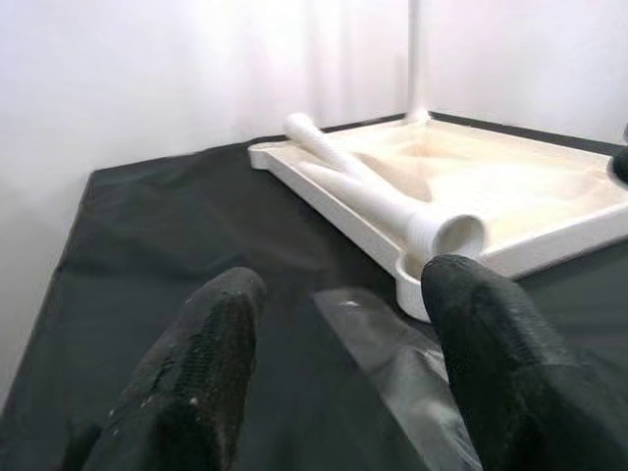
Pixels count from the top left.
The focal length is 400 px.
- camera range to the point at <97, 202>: 54.2 cm
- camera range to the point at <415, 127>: 66.3 cm
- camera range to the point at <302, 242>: 39.0 cm
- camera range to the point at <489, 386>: 6.7 cm
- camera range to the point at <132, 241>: 42.3 cm
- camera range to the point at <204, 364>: 6.6 cm
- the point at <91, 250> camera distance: 41.1 cm
